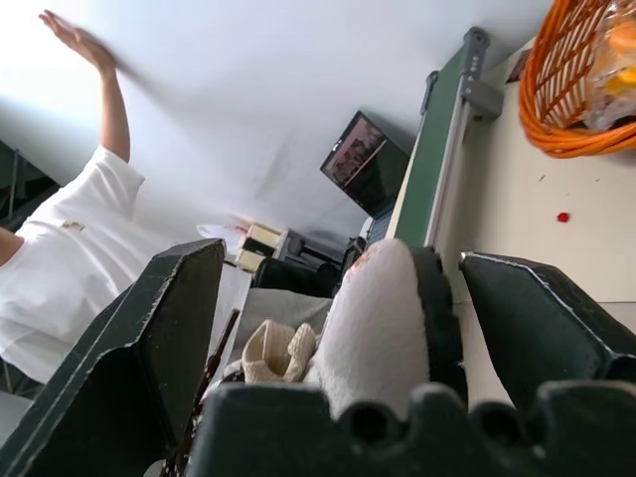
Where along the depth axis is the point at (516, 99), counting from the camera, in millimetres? approximately 509 mm
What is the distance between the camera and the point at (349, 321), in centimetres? approximately 9.1 cm
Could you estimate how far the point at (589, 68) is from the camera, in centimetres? approximately 36.0 cm
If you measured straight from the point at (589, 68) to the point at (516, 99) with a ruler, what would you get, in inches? approximately 5.9 in
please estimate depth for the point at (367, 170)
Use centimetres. approximately 101.3 cm
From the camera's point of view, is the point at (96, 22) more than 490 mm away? yes
